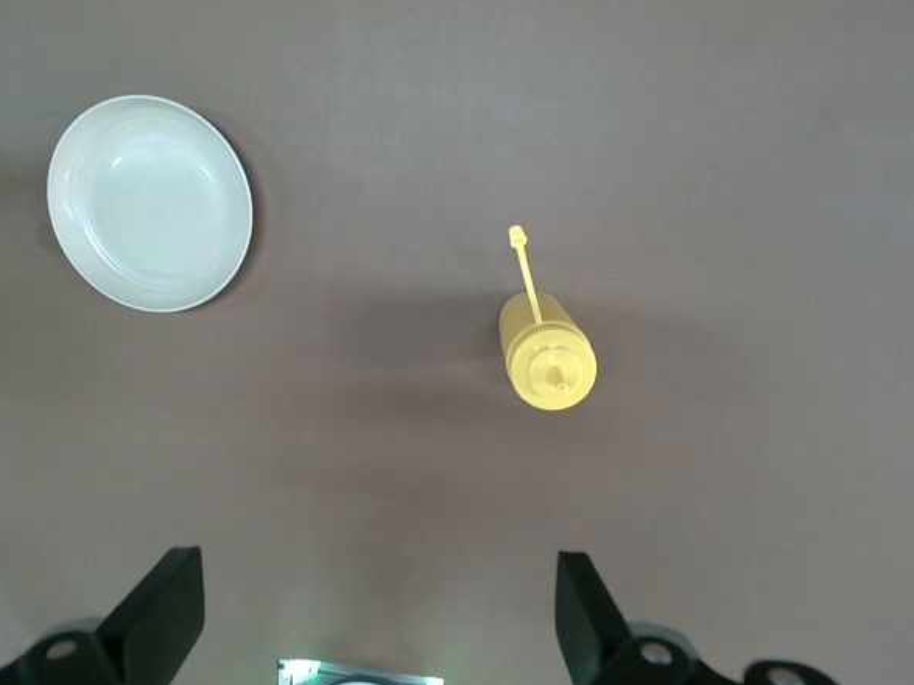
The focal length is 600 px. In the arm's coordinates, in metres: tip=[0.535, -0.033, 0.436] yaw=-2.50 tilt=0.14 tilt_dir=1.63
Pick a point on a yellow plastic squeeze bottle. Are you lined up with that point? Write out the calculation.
Yellow plastic squeeze bottle: pixel (550, 358)
Where the gripper would land: (442, 304)
Gap right in the image: about 0.081 m
Gap up in the image: about -0.010 m
Image right, in the arm's axes = (cos(yaw), sin(yaw)) = (cos(-2.50), sin(-2.50)) = (-0.801, -0.598)
Image up, in the arm's axes = (-sin(yaw), cos(yaw)) = (0.598, -0.801)
Move = gap right * image right + gap up * image up = 0.081 * (-0.801, -0.598) + (-0.010) * (0.598, -0.801) = (-0.071, -0.040) m
Goal = tip + move = (0.535, -0.033) + (-0.071, -0.040) = (0.464, -0.073) m
Distance to move = sqrt((-0.071)^2 + (-0.040)^2) = 0.081 m
Lined up (within 0.02 m)? 0.081 >= 0.02, so no
